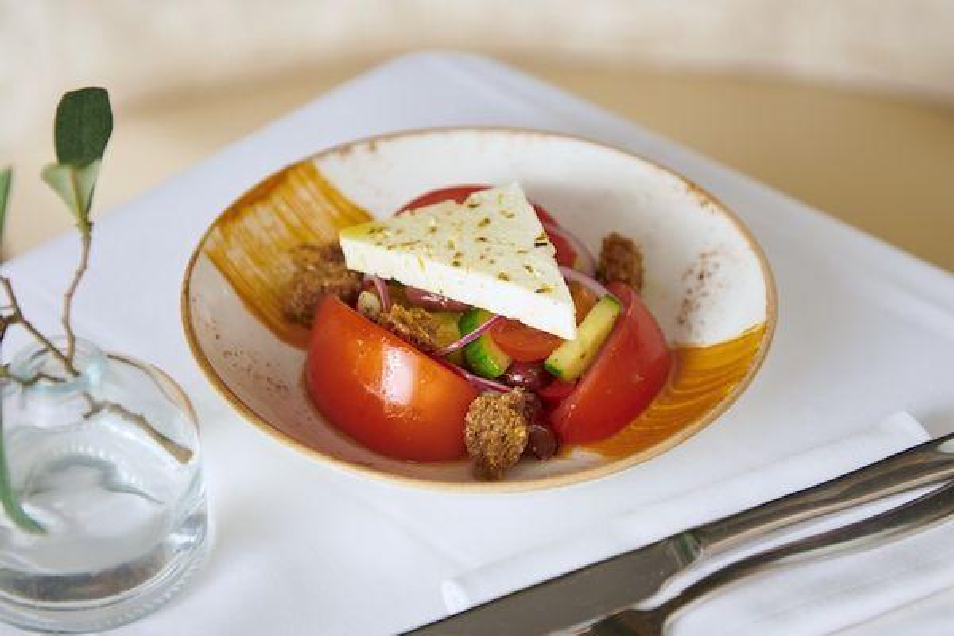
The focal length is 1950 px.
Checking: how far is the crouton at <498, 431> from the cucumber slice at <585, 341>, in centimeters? Approximately 5.7 cm.
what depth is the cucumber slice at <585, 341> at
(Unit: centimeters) Approximately 69.5 cm.
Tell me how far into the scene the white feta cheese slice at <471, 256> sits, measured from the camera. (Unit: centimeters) Approximately 69.5 cm.
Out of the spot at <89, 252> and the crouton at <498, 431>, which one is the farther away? The spot at <89, 252>.
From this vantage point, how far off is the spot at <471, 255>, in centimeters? Approximately 69.5 cm.
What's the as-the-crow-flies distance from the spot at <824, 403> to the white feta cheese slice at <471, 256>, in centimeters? Approximately 13.9 cm.
